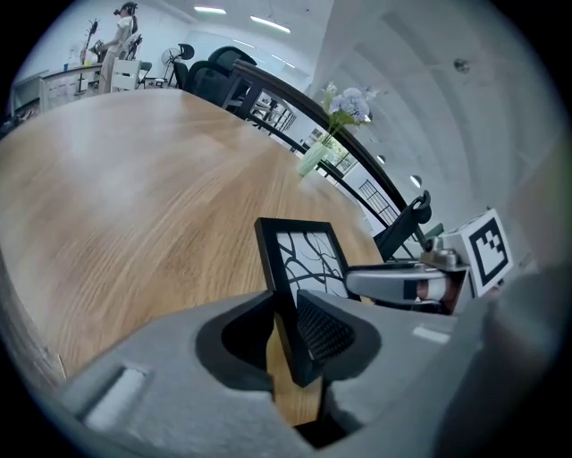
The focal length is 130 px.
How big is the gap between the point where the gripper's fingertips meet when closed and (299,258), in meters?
0.034

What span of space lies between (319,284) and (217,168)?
0.813 ft

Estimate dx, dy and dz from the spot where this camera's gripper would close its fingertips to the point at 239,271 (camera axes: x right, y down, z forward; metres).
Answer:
(-0.059, -0.004, 0.028)

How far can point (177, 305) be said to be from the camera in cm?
8.4

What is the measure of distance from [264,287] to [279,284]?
3.6 cm

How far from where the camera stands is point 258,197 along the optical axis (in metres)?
0.239

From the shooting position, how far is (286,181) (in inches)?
13.99

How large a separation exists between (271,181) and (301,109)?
0.574 metres

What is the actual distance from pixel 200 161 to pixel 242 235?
164 millimetres

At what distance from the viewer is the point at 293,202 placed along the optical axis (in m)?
0.304

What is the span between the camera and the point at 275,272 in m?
0.120

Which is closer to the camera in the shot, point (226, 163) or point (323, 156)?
point (226, 163)

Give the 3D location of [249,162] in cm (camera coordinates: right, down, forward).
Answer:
(-8.8, -15.4, 30.2)

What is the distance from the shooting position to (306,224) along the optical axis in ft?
0.509

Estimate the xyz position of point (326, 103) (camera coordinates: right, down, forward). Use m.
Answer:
(0.113, -0.343, 0.290)

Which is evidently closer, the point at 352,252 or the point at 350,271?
the point at 350,271

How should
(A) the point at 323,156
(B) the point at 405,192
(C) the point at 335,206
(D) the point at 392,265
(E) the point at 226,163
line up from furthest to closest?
(B) the point at 405,192, (C) the point at 335,206, (A) the point at 323,156, (E) the point at 226,163, (D) the point at 392,265

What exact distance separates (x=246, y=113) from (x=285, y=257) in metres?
0.832

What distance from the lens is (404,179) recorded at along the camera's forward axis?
5.256m

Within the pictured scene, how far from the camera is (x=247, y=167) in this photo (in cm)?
28.0

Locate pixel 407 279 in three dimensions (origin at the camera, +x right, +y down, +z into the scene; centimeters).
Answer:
(11.1, 4.9, 9.5)

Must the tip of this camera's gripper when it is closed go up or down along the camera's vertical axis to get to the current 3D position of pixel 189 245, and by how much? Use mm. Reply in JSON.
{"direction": "up", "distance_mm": 33}

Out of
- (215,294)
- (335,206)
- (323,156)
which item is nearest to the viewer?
(215,294)

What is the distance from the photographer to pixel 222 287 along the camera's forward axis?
0.385 ft

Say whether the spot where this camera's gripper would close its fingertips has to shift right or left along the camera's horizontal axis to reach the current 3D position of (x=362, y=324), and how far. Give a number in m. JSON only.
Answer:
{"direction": "right", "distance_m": 0.032}

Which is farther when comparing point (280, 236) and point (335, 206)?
point (335, 206)

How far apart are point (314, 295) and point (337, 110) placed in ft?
1.328
